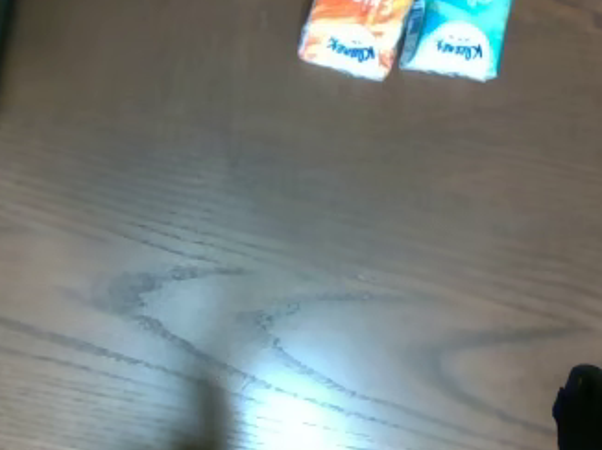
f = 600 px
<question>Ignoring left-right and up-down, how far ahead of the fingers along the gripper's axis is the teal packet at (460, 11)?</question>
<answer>~265 mm.</answer>
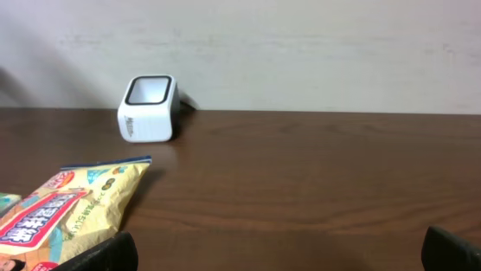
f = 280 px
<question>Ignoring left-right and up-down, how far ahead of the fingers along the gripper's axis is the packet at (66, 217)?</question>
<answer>~168 mm.</answer>
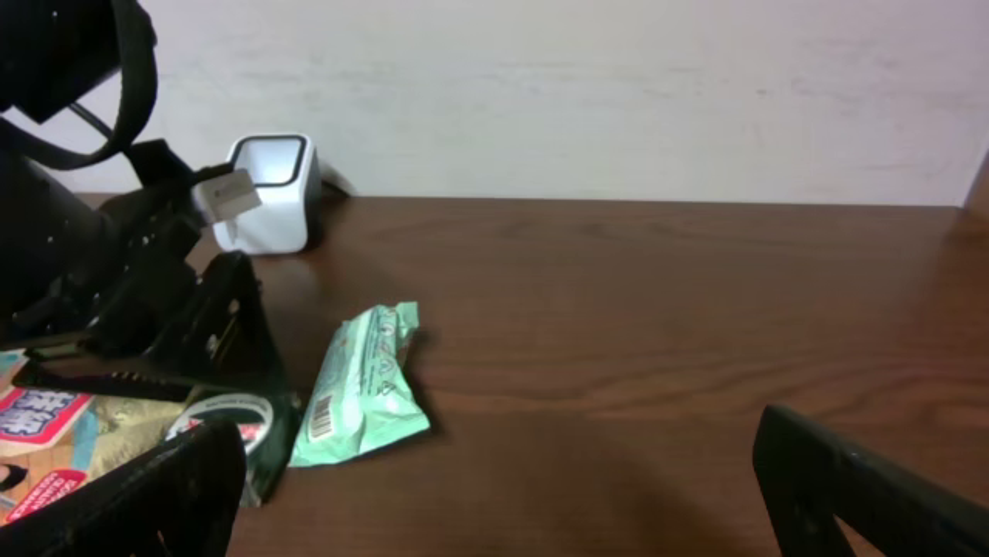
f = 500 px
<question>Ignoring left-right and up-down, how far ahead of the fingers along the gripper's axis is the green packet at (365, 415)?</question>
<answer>~149 mm.</answer>
